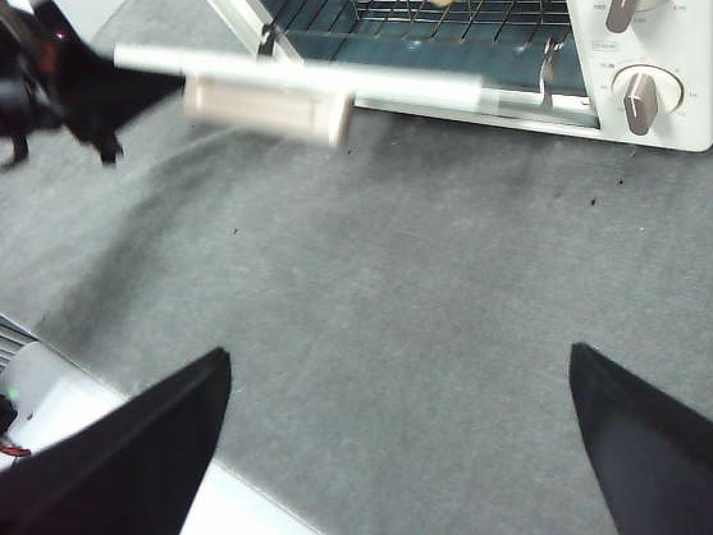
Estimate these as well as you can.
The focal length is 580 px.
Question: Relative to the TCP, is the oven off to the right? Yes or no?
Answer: yes

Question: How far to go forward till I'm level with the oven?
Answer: 205 mm

